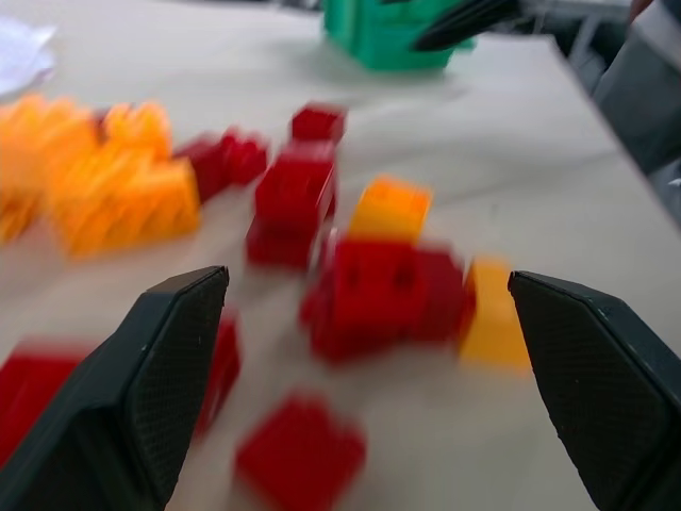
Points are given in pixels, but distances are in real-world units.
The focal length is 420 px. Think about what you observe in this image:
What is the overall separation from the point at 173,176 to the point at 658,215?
0.983 feet

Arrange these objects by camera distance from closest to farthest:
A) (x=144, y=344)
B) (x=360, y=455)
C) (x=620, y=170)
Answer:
1. (x=144, y=344)
2. (x=360, y=455)
3. (x=620, y=170)

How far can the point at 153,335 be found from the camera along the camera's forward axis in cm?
6.6

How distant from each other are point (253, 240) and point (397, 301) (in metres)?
0.08

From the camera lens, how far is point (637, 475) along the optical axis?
0.202 feet

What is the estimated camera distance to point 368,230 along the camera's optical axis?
19.0 centimetres

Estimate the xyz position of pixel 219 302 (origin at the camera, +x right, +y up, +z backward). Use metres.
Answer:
(-0.028, -0.010, -0.096)

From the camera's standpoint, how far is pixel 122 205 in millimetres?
186

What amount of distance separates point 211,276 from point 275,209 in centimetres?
9.7

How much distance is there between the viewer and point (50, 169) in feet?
0.58

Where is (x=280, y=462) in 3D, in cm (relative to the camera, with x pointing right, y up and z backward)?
(-1.7, -5.7, -11.5)

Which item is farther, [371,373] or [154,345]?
[371,373]

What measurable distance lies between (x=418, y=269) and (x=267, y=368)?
0.07m

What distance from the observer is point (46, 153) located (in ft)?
0.58

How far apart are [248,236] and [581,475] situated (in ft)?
0.51

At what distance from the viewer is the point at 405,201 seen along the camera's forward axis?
0.645 feet

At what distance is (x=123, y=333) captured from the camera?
0.218 ft

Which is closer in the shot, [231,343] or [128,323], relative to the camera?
[128,323]

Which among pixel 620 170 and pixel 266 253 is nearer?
pixel 266 253

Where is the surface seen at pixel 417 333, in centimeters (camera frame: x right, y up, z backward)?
(3.0, -3.0, -16.4)

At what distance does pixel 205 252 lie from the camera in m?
0.20

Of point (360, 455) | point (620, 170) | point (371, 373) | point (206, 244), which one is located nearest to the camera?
point (360, 455)
